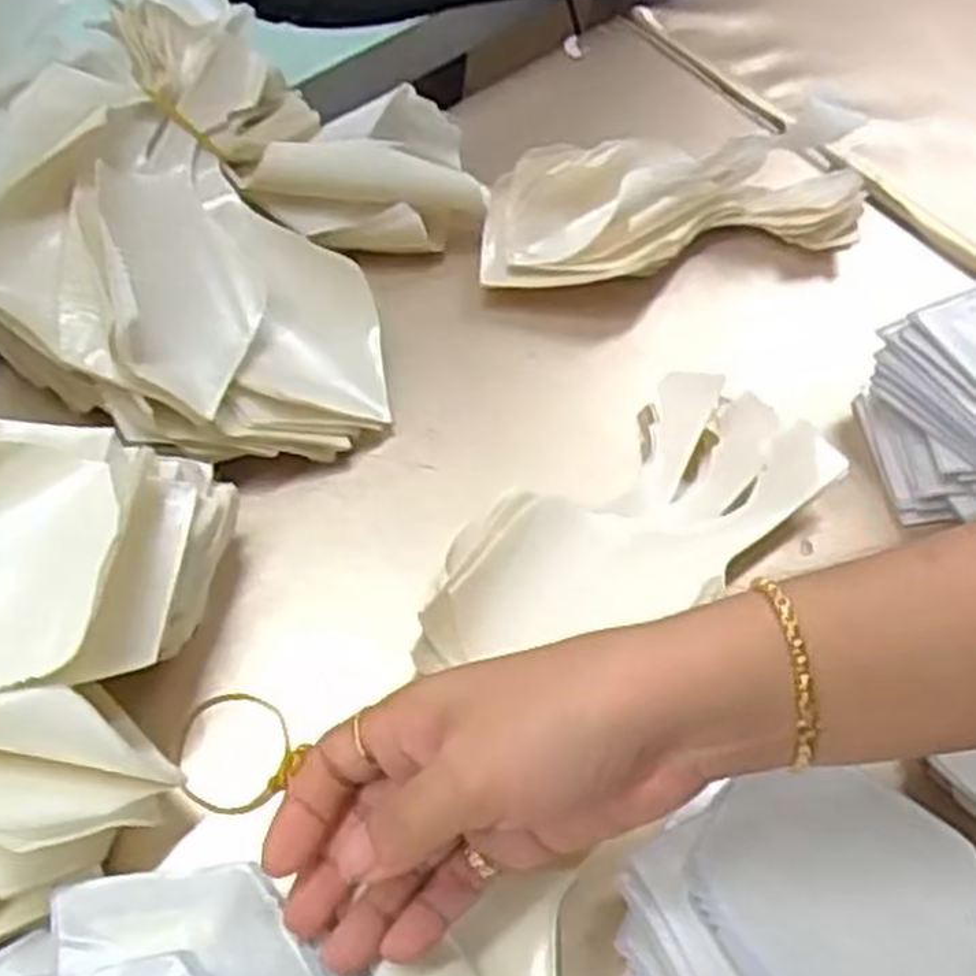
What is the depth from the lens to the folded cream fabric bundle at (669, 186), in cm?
53.2
